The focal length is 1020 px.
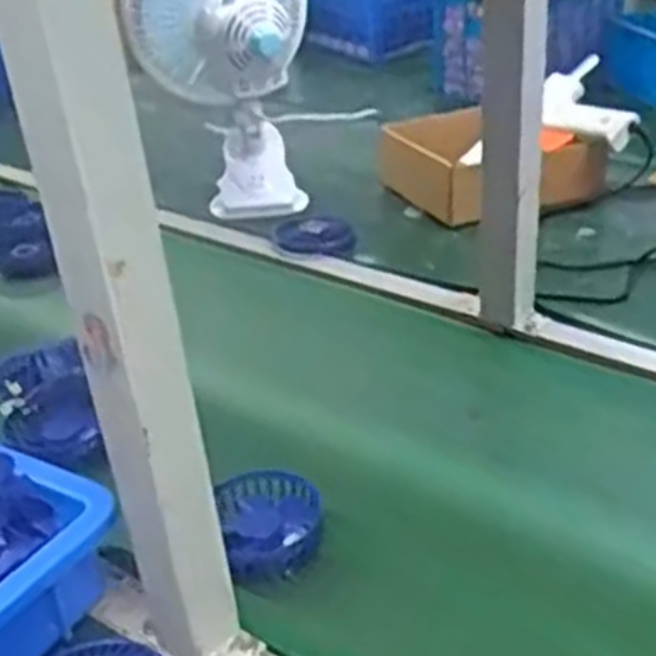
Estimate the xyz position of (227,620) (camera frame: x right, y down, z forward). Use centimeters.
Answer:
(-6.1, 18.0, 62.7)

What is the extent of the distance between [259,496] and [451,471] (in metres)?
0.153

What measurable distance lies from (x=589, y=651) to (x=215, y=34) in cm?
73.3

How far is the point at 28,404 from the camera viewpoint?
34.09 inches

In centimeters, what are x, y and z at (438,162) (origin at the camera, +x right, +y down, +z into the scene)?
(12.0, -18.0, 111.0)

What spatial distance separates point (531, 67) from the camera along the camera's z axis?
0.821m

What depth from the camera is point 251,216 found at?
3.828 feet

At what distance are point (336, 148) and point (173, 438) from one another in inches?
30.67

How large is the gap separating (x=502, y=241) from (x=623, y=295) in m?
0.151

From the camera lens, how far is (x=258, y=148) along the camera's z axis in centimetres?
117.9

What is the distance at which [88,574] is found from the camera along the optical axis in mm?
683

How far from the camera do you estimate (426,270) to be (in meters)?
1.010

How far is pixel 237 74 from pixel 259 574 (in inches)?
25.19

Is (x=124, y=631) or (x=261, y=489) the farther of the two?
(x=261, y=489)

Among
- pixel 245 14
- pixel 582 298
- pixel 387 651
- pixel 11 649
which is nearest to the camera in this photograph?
pixel 11 649

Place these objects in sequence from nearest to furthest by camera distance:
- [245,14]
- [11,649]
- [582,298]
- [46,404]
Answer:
[11,649] → [46,404] → [582,298] → [245,14]

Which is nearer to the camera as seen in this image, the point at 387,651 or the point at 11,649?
the point at 11,649

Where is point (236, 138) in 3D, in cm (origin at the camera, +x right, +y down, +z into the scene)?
(-10.5, -21.7, 118.5)

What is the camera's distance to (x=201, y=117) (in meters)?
1.634

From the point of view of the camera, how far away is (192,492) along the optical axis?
584 mm

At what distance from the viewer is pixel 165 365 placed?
543mm

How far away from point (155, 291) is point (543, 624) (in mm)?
376
